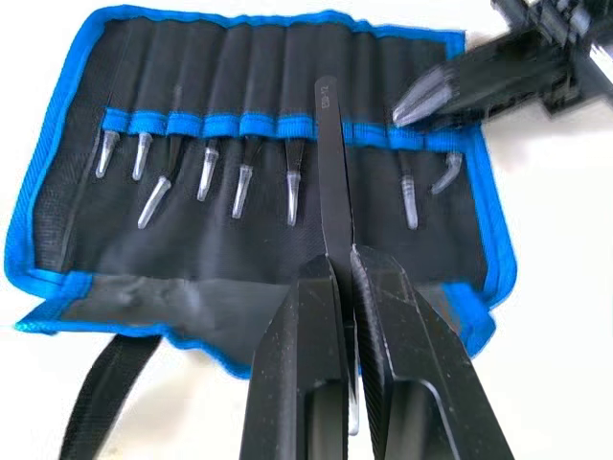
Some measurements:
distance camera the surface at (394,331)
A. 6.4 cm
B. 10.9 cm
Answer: A
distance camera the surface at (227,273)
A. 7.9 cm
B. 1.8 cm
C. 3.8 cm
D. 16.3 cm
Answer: D
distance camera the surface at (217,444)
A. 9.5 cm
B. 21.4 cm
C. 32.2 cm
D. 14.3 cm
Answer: D
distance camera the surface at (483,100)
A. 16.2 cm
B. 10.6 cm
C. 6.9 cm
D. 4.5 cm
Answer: A
